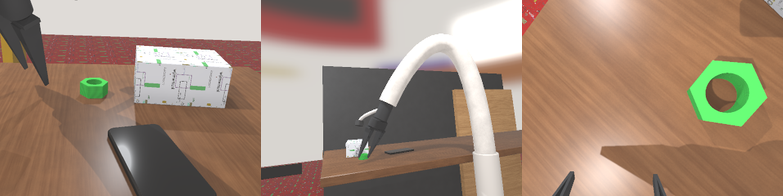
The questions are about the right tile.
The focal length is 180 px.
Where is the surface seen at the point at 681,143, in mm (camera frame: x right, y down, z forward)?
(21, 35, 139)

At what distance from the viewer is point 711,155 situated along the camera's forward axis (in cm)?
13.7

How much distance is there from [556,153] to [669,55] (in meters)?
0.127

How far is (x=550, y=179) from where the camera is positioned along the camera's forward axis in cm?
14.6

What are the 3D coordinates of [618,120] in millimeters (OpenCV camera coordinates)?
(-29, 19, 145)

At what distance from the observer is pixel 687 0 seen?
14.7cm

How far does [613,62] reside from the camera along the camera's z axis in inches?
5.84

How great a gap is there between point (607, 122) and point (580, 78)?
1.75 inches

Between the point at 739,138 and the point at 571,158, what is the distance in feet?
0.438

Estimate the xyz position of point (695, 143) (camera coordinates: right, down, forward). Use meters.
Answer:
(0.031, 0.035, 0.139)

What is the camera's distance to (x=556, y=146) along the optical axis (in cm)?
14.8

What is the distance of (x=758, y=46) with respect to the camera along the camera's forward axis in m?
0.140

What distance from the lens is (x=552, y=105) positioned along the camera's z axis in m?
0.151

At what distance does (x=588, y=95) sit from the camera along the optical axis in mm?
148

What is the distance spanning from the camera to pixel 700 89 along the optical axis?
12.1 cm
